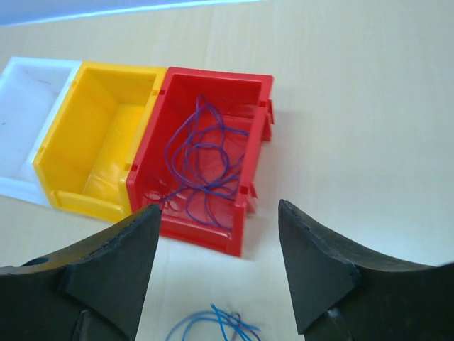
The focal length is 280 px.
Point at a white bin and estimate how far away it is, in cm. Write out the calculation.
Pixel: (35, 84)
Edge pixels: (11, 196), (42, 59)
Size in pixels = √((42 − 11)² + (196 − 59)²) = 140 px
Physical size ≈ 18.4 cm
Depth = focal length × physical size ÷ size in pixels = 280 × 18.4 ÷ 140 = 36.8 cm
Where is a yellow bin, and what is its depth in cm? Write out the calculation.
Pixel: (84, 159)
Edge pixels: (75, 211), (112, 65)
Size in pixels = √((112 − 75)² + (211 − 65)²) = 151 px
Physical size ≈ 18.0 cm
Depth = focal length × physical size ÷ size in pixels = 280 × 18.0 ÷ 151 = 33.4 cm
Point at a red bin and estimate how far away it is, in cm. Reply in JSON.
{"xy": [240, 95], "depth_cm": 30.7}
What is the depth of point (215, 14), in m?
0.437
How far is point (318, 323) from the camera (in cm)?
8.4
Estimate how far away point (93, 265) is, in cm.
7.6
